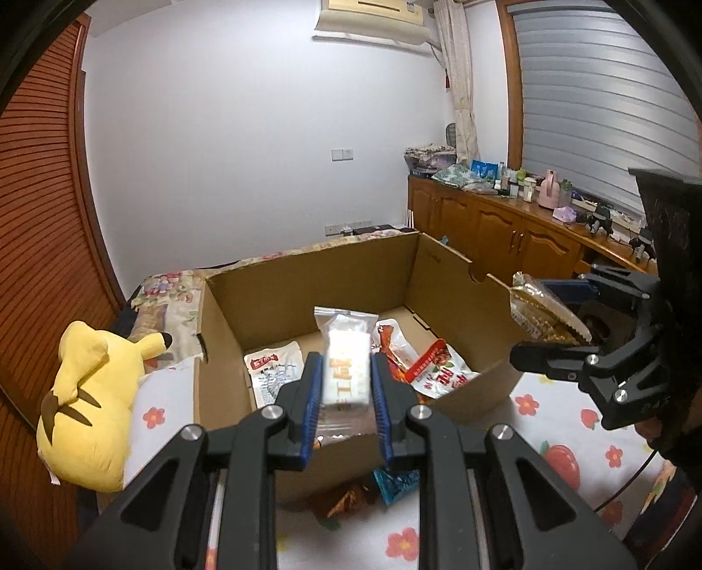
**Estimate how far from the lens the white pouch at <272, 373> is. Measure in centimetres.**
31.7 cm

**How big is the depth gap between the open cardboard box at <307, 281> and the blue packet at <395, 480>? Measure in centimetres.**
16.1 cm

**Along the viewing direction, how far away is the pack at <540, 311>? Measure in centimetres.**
11.0 cm

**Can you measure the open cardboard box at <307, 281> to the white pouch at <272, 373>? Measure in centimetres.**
12.8 cm

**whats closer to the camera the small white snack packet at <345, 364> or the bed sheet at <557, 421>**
The small white snack packet

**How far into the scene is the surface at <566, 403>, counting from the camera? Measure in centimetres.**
24.7 cm

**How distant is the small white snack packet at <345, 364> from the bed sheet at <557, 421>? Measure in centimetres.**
31.1 cm

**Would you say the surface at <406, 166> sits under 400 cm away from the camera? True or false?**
True

